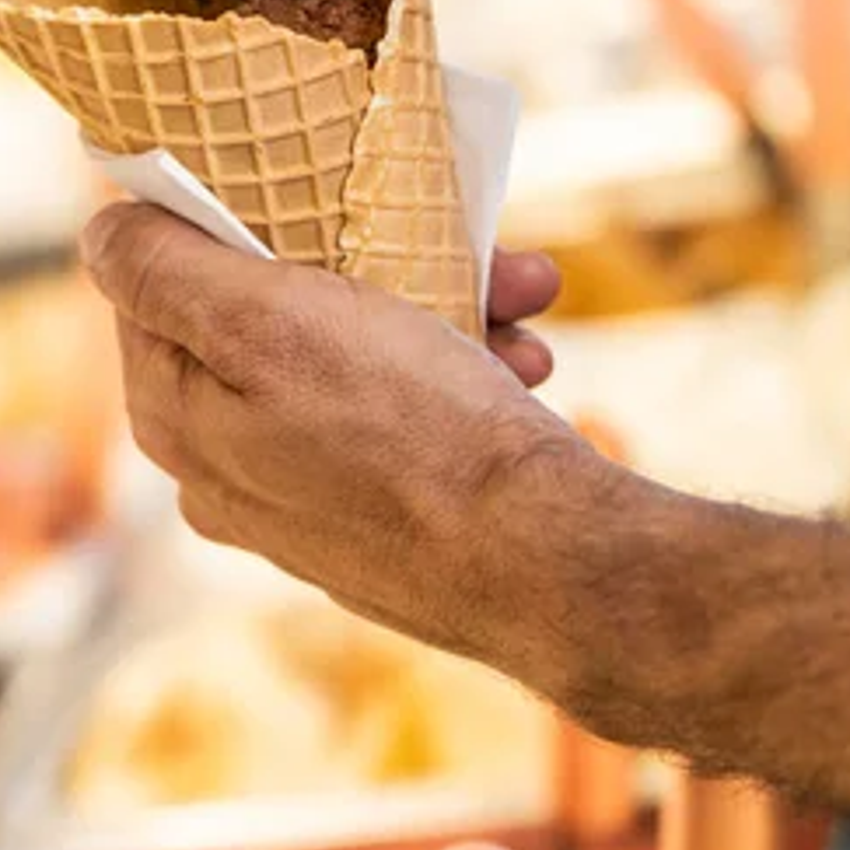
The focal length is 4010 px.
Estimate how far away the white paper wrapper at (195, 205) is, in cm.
77.3
